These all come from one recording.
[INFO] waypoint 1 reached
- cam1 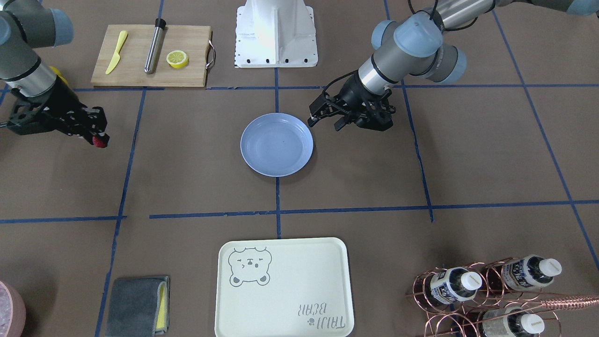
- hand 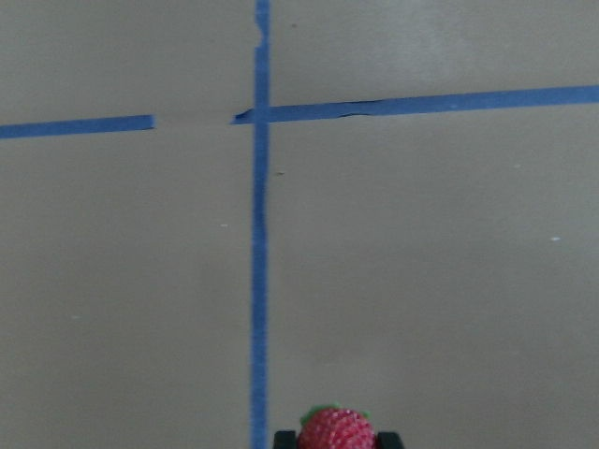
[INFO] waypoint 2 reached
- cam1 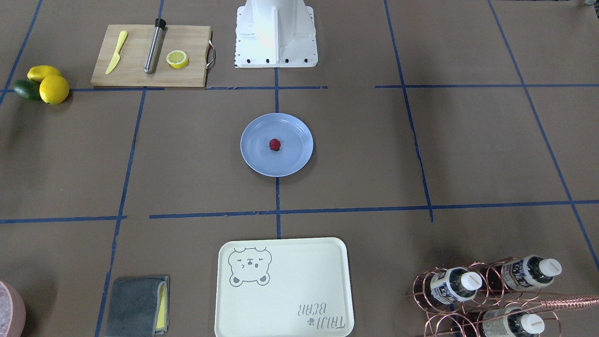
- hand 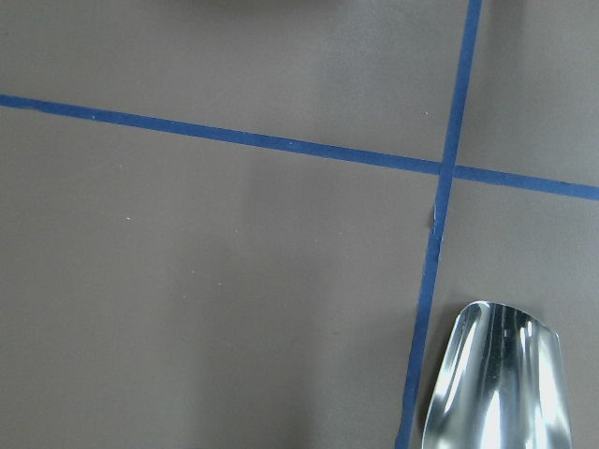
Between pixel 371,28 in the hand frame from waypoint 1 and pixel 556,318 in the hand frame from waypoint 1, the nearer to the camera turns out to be pixel 556,318 in the hand frame from waypoint 1.
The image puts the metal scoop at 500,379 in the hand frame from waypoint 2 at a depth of 31cm.
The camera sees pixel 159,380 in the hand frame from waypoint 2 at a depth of 34cm.
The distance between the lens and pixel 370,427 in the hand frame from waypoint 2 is 32cm.
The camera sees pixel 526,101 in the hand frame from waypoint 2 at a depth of 33cm.
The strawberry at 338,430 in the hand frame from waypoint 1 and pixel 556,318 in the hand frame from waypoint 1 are 15cm apart.
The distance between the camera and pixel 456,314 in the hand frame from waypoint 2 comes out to 32cm.
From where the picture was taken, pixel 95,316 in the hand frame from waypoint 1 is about 31cm away.
